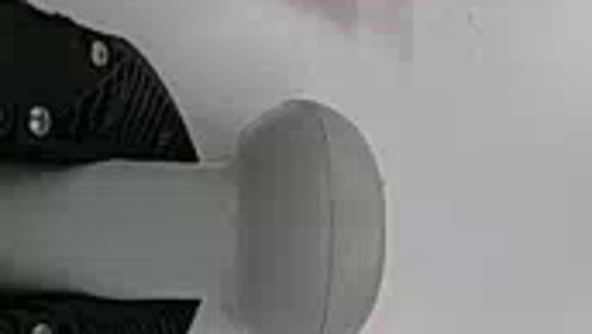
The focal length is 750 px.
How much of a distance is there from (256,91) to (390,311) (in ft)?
0.31

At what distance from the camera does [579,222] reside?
0.37 metres

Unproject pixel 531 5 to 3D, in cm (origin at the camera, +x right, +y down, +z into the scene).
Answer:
(12.1, -8.4, 37.7)

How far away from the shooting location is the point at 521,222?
0.34 m

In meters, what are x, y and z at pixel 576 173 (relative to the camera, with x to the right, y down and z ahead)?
(0.147, 0.003, 0.376)

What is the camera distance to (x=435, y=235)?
0.989ft

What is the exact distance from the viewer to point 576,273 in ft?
1.19

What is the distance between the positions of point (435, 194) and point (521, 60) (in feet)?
0.33

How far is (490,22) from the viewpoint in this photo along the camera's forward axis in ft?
1.15

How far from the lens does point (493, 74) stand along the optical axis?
346 mm

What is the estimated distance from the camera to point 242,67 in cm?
25.9

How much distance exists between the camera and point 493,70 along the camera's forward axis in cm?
34.6

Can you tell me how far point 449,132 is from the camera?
319mm

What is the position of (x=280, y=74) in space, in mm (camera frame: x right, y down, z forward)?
(-4, -32, 268)
